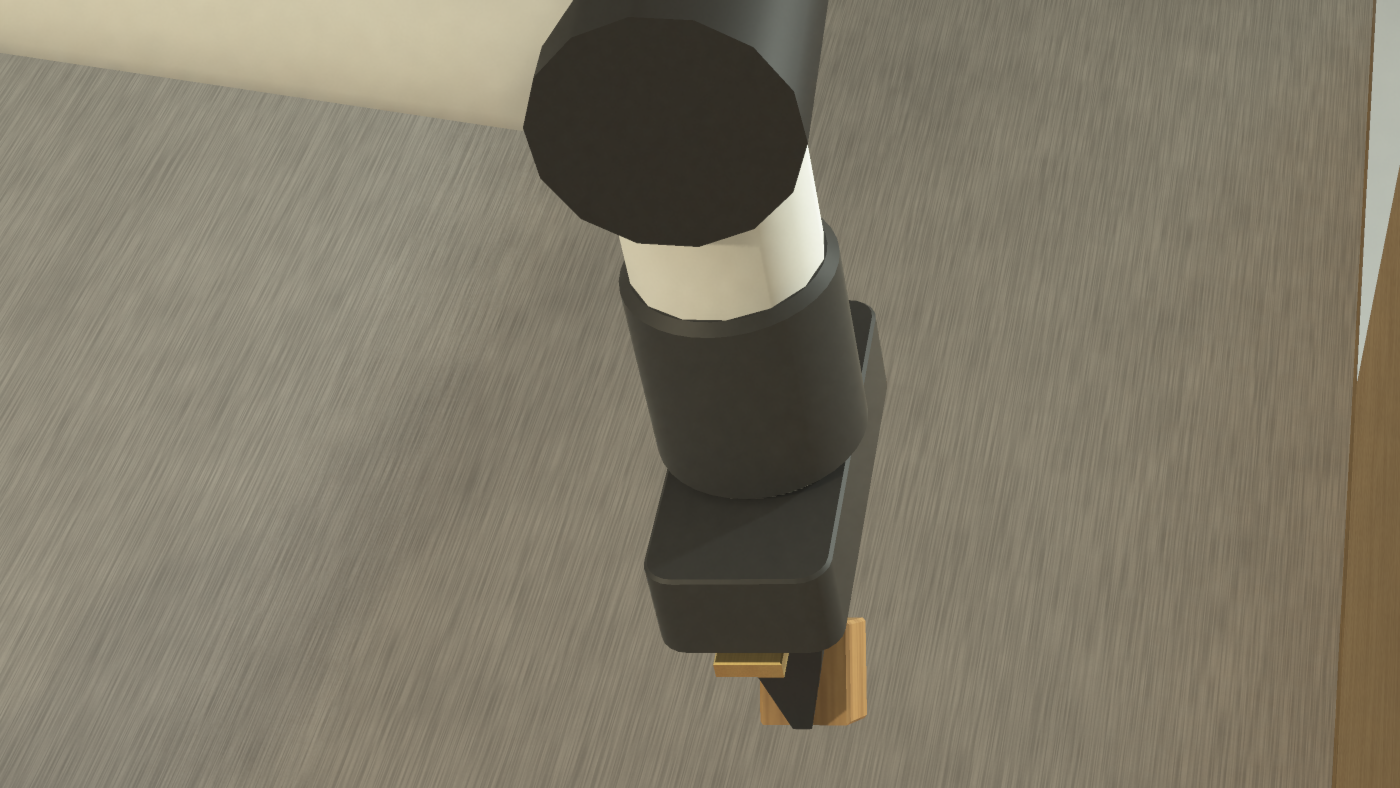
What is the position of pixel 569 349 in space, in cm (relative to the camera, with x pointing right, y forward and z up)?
(-6.2, 135.2, 2.1)

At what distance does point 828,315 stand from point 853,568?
0.266 feet

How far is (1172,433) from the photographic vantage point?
130.5cm

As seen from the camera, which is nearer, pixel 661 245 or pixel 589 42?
pixel 589 42

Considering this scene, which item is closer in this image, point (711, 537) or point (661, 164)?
point (661, 164)

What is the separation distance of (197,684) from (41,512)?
134 millimetres

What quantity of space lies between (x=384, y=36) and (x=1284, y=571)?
64.2 cm

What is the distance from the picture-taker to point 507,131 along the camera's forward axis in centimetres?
148.2

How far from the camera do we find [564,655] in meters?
1.203

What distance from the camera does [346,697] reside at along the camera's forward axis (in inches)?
46.71

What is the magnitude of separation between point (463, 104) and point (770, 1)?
0.276ft

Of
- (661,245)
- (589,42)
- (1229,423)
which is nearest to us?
(589,42)

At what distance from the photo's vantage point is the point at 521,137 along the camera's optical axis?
1.478 m

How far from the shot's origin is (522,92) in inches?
28.40

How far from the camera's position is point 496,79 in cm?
71.9

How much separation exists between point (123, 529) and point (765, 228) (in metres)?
0.591

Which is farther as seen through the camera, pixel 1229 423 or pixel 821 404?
pixel 1229 423

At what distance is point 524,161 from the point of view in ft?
4.800

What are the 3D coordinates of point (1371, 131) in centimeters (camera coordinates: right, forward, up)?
(62.5, 264.0, 24.4)

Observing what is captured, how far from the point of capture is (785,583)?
77.8 centimetres

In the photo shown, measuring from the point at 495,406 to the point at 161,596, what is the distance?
185mm

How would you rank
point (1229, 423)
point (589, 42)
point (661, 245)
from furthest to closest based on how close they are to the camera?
1. point (1229, 423)
2. point (661, 245)
3. point (589, 42)

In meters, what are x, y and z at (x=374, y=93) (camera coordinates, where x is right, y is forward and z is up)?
(-0.084, 0.729, 0.077)
